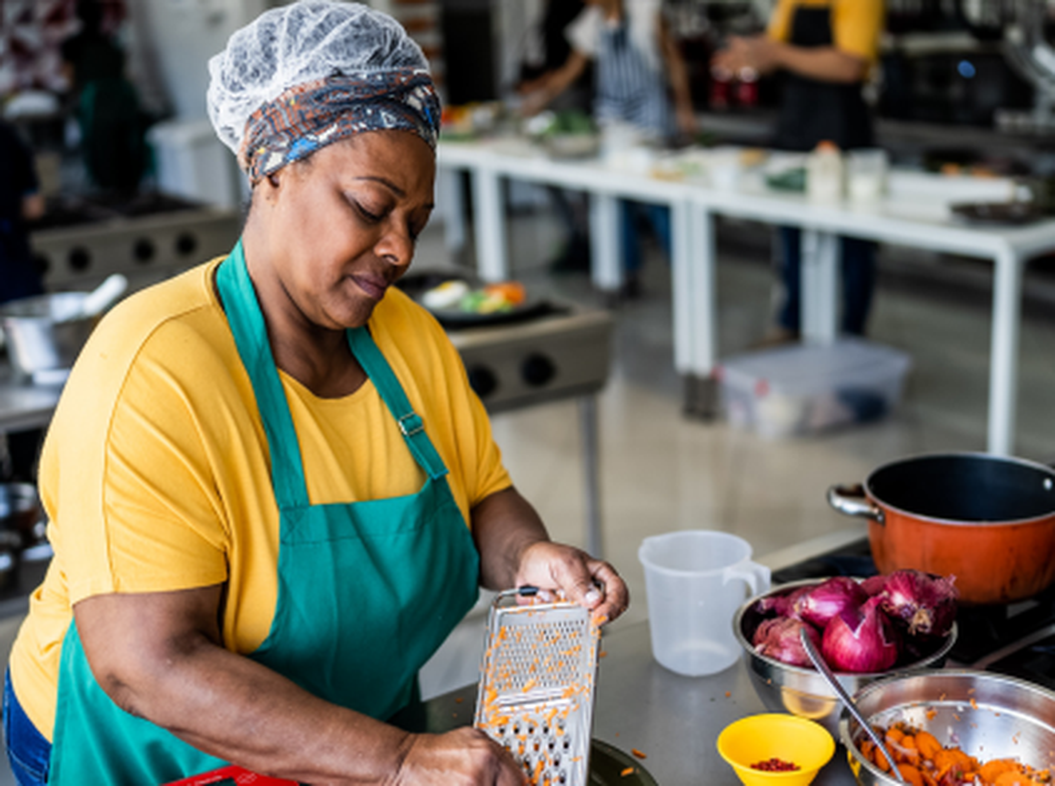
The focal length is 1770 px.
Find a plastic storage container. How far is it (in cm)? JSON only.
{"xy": [812, 386], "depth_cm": 474.7}
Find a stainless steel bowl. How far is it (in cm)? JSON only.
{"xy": [803, 679], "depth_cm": 177.3}
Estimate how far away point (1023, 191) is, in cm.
418.4
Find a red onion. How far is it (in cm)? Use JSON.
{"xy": [921, 601], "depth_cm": 180.4}
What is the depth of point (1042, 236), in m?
3.930
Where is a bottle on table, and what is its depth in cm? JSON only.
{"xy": [824, 173], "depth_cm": 454.2}
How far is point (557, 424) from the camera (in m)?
5.198
